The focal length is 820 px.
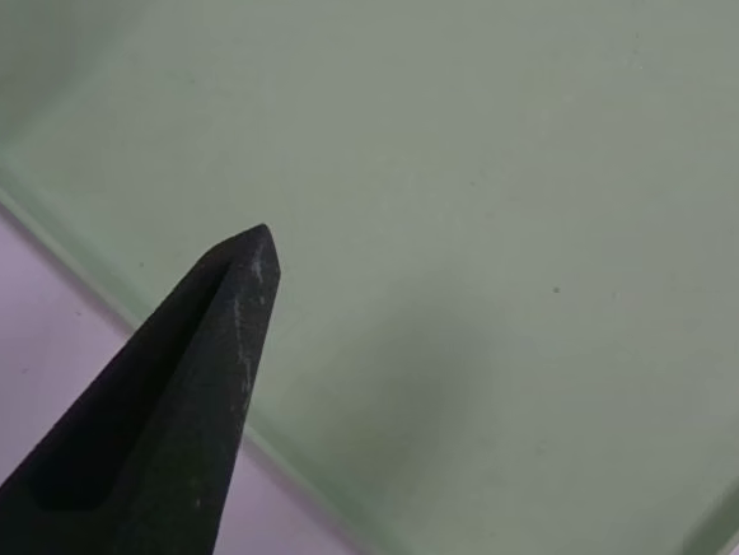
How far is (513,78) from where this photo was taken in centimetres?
24.2

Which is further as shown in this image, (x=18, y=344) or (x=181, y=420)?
(x=18, y=344)

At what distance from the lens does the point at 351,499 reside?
0.238 meters

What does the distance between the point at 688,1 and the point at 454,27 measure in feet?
0.237

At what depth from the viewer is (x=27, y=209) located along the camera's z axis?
25.1 cm

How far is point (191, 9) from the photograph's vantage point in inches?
9.97

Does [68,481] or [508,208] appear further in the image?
[508,208]

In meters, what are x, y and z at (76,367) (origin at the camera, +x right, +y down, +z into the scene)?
(-0.081, 0.026, 0.253)

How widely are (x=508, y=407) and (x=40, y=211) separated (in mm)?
144

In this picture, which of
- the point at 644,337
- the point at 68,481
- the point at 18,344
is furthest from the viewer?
the point at 18,344

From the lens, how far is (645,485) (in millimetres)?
230

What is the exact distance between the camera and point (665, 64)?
23.8 cm

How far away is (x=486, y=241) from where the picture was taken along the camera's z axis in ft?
0.786

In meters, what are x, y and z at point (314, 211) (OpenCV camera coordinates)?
(-0.014, -0.019, 0.245)

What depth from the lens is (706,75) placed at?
236mm

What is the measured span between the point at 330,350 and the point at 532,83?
99mm

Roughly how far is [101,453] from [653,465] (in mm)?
184

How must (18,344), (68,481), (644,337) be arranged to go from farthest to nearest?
1. (18,344)
2. (644,337)
3. (68,481)

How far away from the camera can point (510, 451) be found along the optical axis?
9.24 inches

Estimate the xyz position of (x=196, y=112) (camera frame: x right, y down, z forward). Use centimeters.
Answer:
(-4.8, -4.8, 25.1)

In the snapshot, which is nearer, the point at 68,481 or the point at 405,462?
the point at 68,481

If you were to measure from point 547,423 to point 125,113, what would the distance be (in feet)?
0.497

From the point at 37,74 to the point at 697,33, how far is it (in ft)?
0.637
